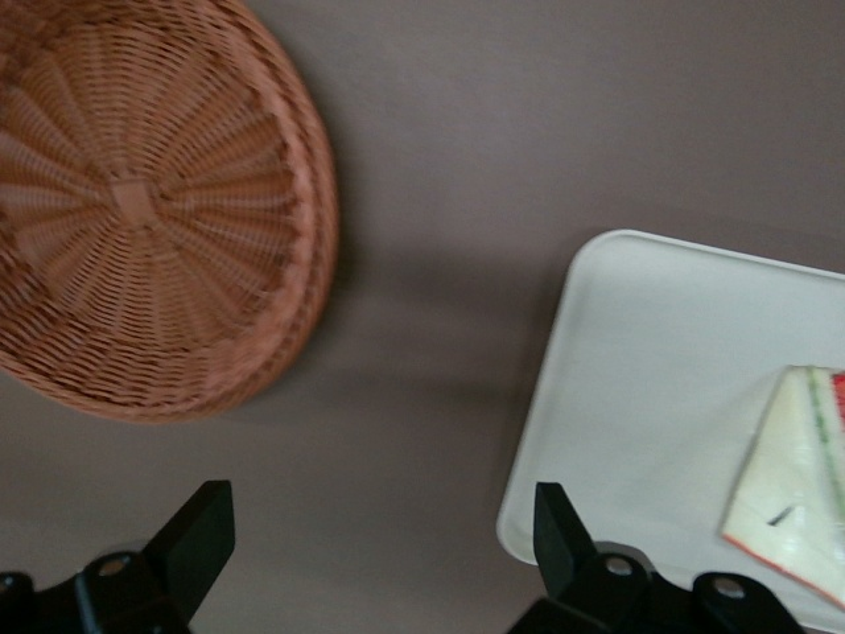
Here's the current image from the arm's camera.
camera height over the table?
0.350 meters
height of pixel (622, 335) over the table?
0.000 meters
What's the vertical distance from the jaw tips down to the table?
0.211 meters
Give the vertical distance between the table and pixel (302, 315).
0.058 meters
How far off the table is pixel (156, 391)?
0.041 meters
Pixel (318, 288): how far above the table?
0.057 meters
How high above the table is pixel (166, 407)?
0.052 meters
